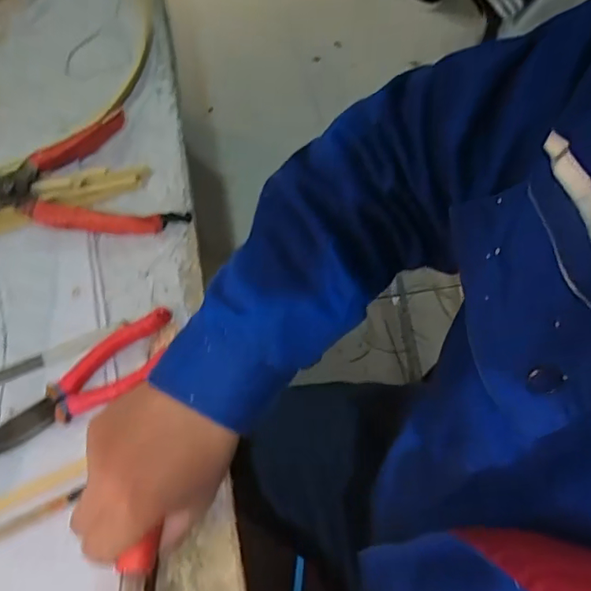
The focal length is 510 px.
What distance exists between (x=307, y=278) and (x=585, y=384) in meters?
0.162

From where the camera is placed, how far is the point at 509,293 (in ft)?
0.889

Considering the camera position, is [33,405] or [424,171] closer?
[424,171]

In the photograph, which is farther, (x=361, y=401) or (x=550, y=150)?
(x=361, y=401)

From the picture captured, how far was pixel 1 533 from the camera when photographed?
13.41 inches

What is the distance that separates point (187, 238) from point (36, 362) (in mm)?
168

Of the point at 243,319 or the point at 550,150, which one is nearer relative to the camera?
the point at 550,150

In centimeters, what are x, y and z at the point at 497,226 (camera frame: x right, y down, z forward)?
(11.3, -3.9, 29.0)

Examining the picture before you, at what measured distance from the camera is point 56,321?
42.2 centimetres

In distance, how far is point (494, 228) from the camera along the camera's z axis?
0.290 metres

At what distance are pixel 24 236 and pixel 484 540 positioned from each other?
1.397ft

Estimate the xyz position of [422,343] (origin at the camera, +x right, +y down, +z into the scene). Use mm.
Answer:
(290, 111, 1181)

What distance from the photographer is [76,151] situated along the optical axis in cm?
48.7

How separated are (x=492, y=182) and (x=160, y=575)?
33.0cm

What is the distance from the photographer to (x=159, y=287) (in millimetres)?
449

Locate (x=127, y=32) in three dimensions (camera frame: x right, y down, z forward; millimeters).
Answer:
(-186, -291, 561)

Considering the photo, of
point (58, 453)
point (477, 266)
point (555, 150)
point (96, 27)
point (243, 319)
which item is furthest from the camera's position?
point (96, 27)

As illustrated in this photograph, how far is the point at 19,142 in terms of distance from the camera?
529 mm

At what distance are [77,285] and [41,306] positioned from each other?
34 mm

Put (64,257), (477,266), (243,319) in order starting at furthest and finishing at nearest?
(64,257), (243,319), (477,266)

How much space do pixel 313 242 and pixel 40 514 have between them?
0.264 meters

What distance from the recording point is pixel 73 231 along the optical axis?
45.8cm

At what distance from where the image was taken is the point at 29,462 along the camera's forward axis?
364 millimetres
